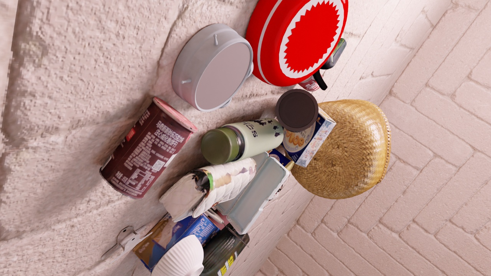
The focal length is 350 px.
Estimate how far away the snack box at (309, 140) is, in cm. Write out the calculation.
Opposite edges: (322, 109), (289, 156)
Actual size parallel to the image plane ≈ 15.4 cm
Size in pixels = √((322 - 289)² + (156 - 109)²) = 57 px
Distance from the camera = focal length × actual size / size in pixels = 350 × 15.4 / 57 = 94.6 cm
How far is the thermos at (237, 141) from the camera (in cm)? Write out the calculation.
Opposite edges: (200, 148), (283, 129)
Actual size parallel to the image plane ≈ 17.6 cm
Size in pixels = √((283 - 200)² + (148 - 129)²) = 85 px
Distance from the camera = focal length × actual size / size in pixels = 350 × 17.6 / 85 = 72.5 cm
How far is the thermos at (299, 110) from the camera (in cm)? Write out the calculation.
Opposite edges: (296, 89), (296, 132)
Actual size parallel to the image plane ≈ 9.8 cm
Size in pixels = 132 - 89 = 43 px
Distance from the camera = focal length × actual size / size in pixels = 350 × 9.8 / 43 = 79.8 cm
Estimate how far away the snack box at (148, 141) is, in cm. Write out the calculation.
Opposite edges: (177, 111), (117, 191)
Actual size parallel to the image plane ≈ 13.4 cm
Size in pixels = √((177 - 117)² + (191 - 111)²) = 100 px
Distance from the camera = focal length × actual size / size in pixels = 350 × 13.4 / 100 = 46.9 cm
